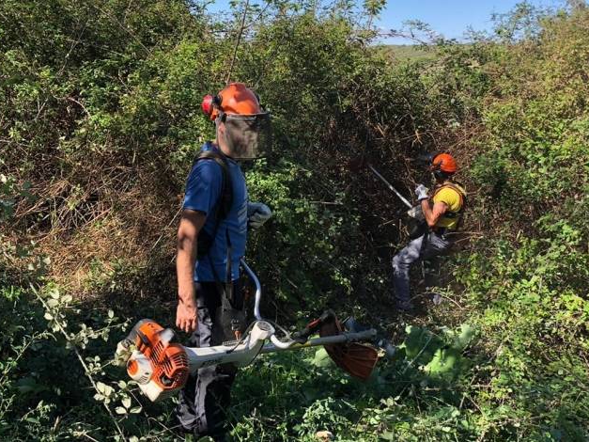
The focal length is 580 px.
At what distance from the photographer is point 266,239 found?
16.4ft

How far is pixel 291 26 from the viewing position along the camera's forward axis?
5.96m

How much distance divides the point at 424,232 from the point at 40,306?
3.93m

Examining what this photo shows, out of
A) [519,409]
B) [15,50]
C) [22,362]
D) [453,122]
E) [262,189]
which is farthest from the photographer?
[453,122]

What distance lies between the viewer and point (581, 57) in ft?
25.4

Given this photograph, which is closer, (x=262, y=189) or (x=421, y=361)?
(x=421, y=361)

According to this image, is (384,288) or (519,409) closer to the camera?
(519,409)

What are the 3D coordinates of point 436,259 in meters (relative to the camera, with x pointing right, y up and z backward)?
(1.56, -0.42, -6.39)

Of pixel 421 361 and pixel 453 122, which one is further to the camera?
pixel 453 122

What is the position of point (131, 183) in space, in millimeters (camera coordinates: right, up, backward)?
(-1566, 356, -5474)

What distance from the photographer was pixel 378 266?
6.38 metres

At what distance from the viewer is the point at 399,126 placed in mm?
6971

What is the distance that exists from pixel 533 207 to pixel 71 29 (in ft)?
17.2

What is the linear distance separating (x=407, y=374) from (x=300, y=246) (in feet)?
5.58

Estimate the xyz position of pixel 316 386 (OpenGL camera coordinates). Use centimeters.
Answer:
(13, -102, -358)

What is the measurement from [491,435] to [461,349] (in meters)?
0.78

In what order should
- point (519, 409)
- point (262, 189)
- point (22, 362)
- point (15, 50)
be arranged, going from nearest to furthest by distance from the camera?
1. point (22, 362)
2. point (519, 409)
3. point (262, 189)
4. point (15, 50)

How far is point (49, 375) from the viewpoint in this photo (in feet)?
9.35

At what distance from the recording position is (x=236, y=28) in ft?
20.6

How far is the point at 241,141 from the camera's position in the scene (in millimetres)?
2853

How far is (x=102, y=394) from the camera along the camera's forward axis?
91.9 inches

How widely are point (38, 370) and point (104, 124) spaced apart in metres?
3.03

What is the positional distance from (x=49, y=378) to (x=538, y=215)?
5.04 meters
